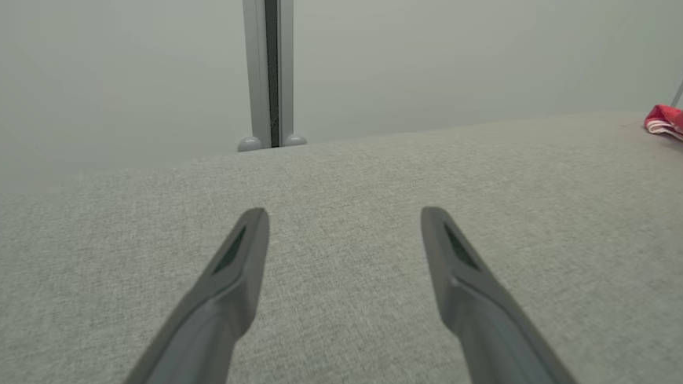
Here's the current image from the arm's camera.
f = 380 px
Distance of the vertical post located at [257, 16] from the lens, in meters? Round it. 0.57 meters
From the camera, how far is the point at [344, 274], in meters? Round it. 0.18 meters
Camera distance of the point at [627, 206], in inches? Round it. 10 inches
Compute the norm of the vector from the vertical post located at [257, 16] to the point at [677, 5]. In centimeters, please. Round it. 92 centimeters
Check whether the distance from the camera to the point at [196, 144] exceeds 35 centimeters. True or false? true
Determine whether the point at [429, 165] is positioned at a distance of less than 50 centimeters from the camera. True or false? true
